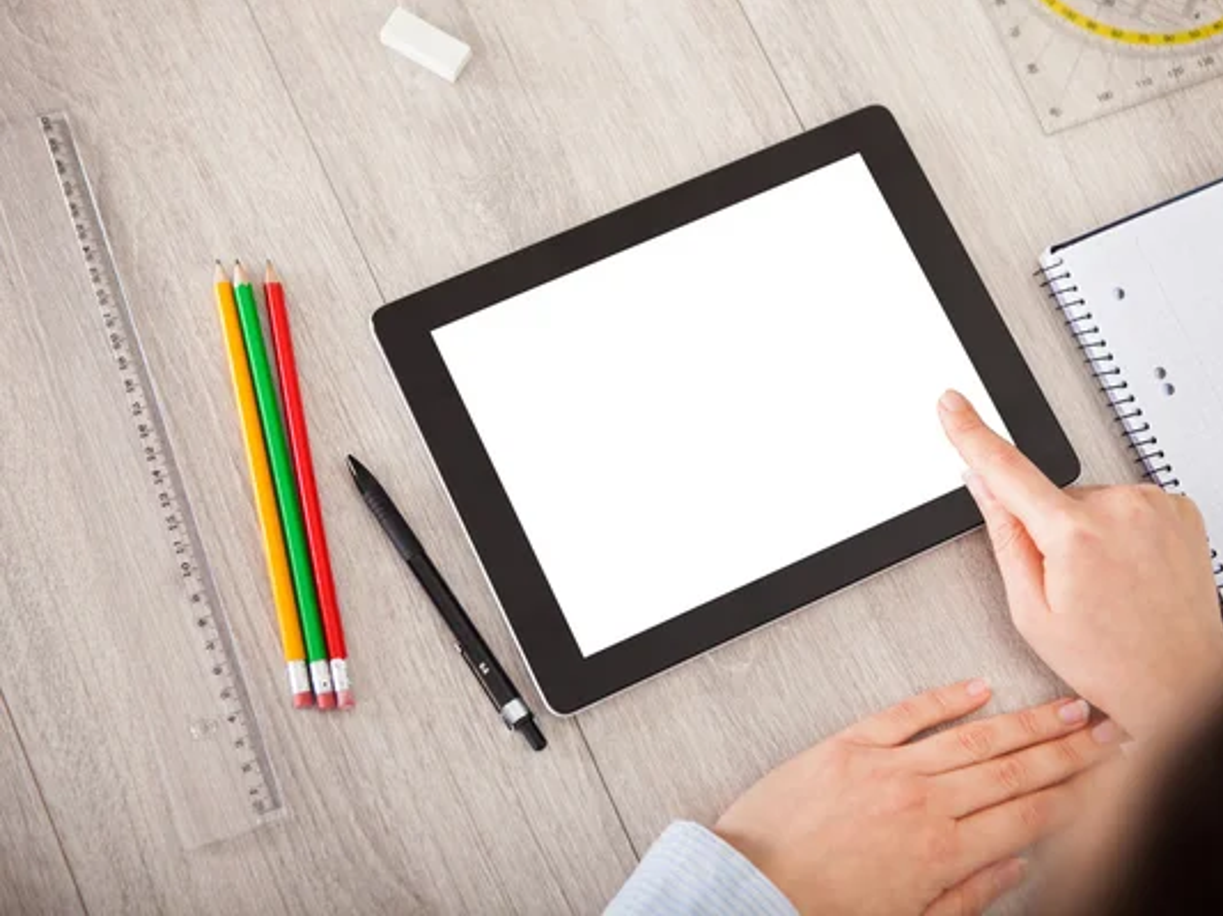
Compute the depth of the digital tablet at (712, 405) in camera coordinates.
about 78.8 cm
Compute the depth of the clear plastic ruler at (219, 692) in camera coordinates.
about 74.8 cm
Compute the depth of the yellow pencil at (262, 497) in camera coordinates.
about 76.8 cm
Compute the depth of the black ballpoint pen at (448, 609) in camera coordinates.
about 76.3 cm
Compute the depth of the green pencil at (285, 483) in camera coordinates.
about 77.0 cm
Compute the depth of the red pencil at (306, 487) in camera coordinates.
about 77.1 cm
